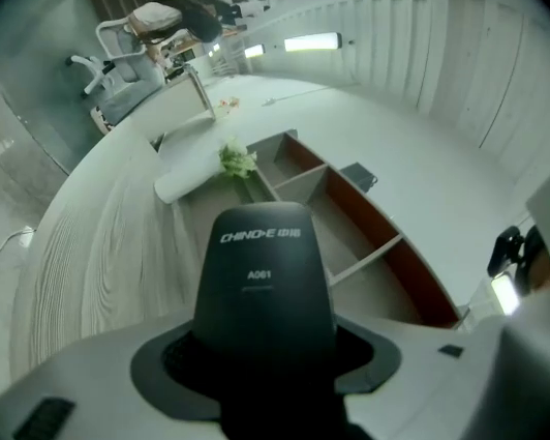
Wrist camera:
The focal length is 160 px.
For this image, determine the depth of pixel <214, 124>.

131.9cm

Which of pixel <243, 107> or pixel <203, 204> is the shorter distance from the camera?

pixel <203, 204>

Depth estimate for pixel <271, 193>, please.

47.3cm

